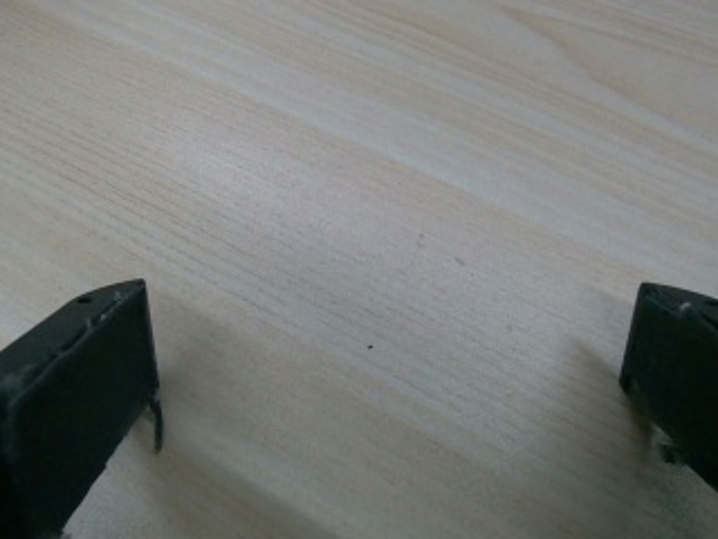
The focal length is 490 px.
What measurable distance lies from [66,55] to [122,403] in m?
0.117

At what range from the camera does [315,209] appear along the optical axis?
11.8 centimetres

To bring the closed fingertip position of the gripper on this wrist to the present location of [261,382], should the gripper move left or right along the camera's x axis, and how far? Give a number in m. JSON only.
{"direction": "left", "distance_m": 0.025}

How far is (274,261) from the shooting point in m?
0.111

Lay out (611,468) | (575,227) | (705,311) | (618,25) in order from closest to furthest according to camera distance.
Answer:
(705,311), (611,468), (575,227), (618,25)

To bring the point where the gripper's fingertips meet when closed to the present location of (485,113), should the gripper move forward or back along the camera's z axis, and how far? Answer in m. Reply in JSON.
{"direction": "forward", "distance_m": 0.020}

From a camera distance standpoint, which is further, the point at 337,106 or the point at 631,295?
the point at 337,106

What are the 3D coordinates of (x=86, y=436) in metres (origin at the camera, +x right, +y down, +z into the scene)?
(-0.037, 0.023, 0.065)

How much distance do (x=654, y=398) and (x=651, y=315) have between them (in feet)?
0.045

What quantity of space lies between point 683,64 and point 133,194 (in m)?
0.157

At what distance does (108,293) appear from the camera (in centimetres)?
7.5

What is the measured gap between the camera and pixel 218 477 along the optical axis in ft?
0.299

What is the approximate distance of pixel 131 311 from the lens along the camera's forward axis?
75 mm

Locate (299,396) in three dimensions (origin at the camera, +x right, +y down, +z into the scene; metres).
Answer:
(-0.012, 0.026, 0.098)

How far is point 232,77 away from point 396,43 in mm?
49

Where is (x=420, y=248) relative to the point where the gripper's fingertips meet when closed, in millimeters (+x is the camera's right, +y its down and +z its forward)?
(9, -11, 2)

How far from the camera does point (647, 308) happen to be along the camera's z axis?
81mm

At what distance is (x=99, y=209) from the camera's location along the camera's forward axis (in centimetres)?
11.6

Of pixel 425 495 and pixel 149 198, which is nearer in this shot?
pixel 425 495

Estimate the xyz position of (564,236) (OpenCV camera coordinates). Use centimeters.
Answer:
(4.8, -0.8, 11.6)

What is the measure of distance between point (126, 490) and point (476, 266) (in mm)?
85

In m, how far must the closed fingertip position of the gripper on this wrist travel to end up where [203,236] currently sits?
0.044

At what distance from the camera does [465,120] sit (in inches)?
5.18

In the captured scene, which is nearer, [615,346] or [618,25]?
[615,346]

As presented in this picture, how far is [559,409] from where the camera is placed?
0.099 metres

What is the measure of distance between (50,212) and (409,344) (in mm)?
91

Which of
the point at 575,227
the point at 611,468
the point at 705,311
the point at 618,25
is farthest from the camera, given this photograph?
the point at 618,25
